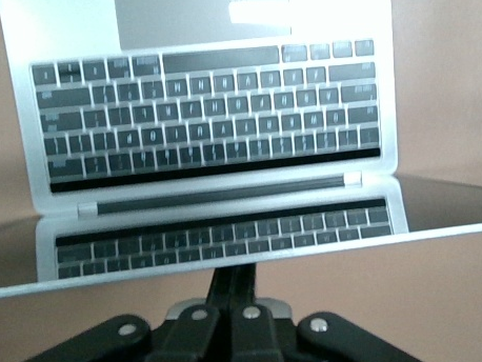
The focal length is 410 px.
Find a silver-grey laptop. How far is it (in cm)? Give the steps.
Location: (203, 76)
Edge pixels: (12, 85), (392, 64)
Apparent size = sqrt((392 - 12)^2 + (85 - 64)^2) = 381 px
Physical size ≈ 30.3 cm
Distance from the camera = focal length * physical size / apparent size = 410 * 30.3 / 381 = 32.6 cm
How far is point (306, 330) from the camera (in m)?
0.108
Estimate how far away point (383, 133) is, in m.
0.350
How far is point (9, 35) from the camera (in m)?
0.305
